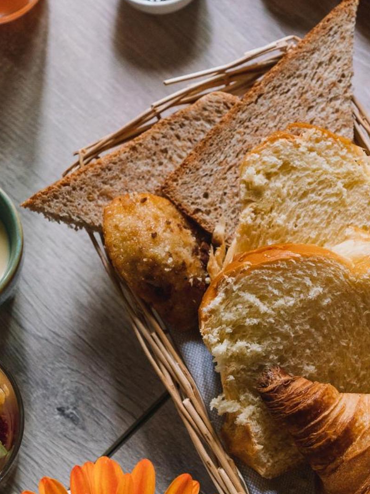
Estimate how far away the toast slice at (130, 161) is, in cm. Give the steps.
Endpoints: (47, 218), (238, 98)
True span ≈ 11.2 cm
Apparent span = sqrt((238 - 47)^2 + (218 - 98)^2) = 226 px
Focal length ≈ 1300 px
Depth = focal length * true span / apparent span = 1300 * 11.2 / 226 = 64.4 cm
